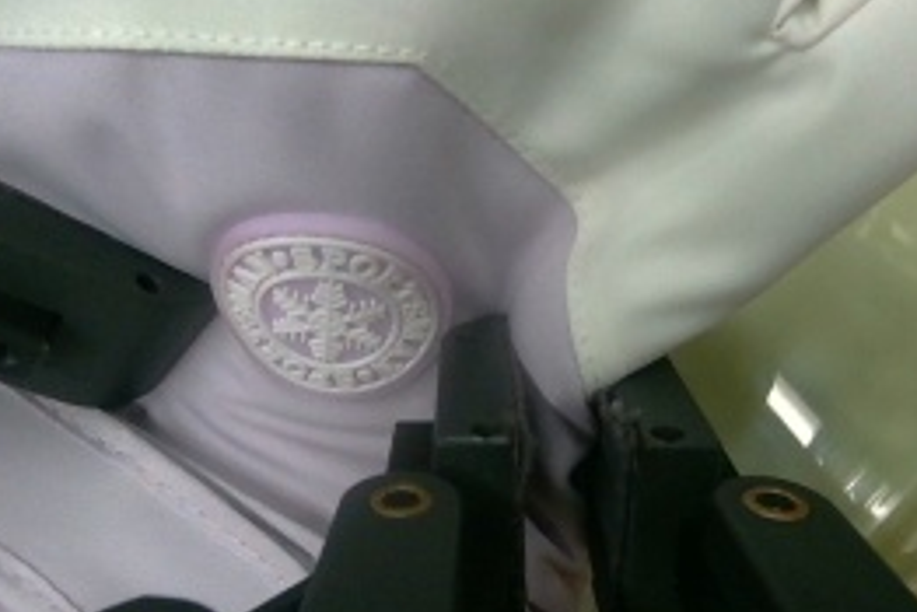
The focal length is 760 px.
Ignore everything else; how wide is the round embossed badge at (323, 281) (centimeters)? Something like 2.7 centimeters.
